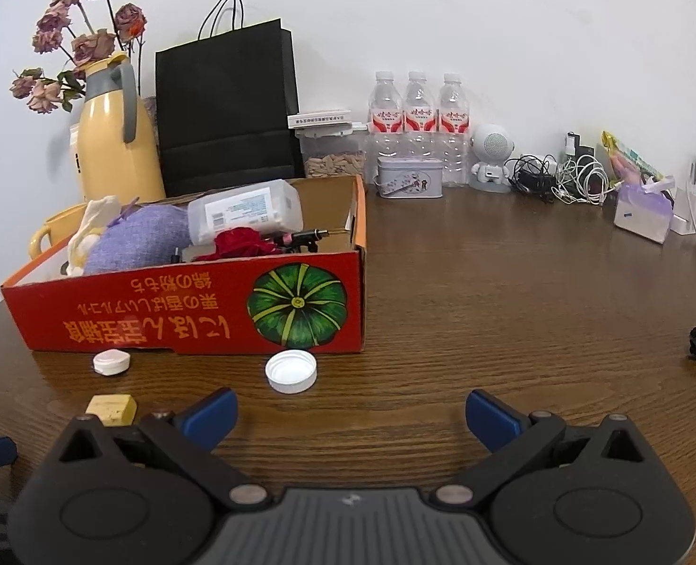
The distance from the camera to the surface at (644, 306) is 24.3cm.
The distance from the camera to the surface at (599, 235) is 40.8cm.
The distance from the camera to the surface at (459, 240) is 38.9cm.
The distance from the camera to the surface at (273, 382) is 18.8cm.
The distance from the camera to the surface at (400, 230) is 42.1cm.
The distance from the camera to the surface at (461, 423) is 16.4cm.
